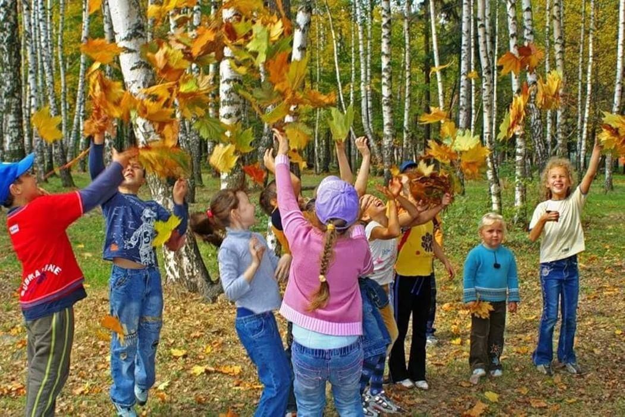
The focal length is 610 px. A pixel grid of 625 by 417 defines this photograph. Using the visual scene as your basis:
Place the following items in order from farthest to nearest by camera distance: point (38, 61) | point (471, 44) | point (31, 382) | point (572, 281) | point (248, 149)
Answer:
1. point (38, 61)
2. point (471, 44)
3. point (572, 281)
4. point (248, 149)
5. point (31, 382)

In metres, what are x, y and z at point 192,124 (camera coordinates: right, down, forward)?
(-0.80, -0.56, 4.09)

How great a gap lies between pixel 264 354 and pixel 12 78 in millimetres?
9272

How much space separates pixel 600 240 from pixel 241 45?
9.20 meters

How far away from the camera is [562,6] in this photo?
45.6ft

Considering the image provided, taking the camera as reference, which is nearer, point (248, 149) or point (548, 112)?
point (248, 149)

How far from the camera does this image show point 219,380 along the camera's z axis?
4.66 m

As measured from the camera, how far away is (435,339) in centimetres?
569

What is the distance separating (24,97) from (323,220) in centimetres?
2728

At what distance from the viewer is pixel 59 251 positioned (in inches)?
129

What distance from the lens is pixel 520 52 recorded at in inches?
217

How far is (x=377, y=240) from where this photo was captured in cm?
421

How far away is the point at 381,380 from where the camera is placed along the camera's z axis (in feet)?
13.5

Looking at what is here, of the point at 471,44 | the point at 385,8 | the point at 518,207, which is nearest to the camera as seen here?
the point at 518,207

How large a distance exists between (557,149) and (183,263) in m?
9.36

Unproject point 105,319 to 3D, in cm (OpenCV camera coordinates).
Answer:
(-121, 65, 358)

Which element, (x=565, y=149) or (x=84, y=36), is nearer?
(x=565, y=149)

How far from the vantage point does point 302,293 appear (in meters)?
2.96

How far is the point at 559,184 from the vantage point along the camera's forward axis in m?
4.77

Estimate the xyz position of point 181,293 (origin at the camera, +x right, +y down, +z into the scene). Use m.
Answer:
(-1.44, 0.94, 6.75)

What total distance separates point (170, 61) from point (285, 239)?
4.40ft

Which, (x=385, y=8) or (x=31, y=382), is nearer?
(x=31, y=382)

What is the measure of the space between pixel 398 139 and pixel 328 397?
26981 millimetres
